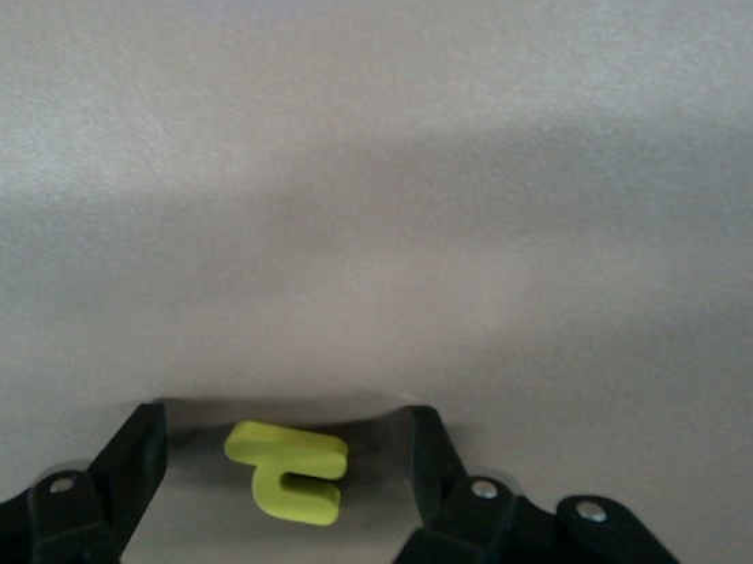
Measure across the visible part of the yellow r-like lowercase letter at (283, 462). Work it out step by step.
Real size ~ 2.5 cm
Endpoints: (274, 517), (290, 428)
Size in pixels = sqrt((290 - 274)**2 + (517 - 428)**2) = 90 px
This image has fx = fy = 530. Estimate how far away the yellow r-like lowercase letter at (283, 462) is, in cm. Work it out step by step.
Depth = focal length * real size / size in pixels = 530 * 2.5 / 90 = 14.7 cm
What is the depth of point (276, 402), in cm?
14.9
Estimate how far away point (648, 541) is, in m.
0.093
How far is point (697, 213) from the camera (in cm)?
13.6
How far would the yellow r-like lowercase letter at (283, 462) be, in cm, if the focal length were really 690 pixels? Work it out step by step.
Depth = focal length * real size / size in pixels = 690 * 2.5 / 90 = 19.2 cm
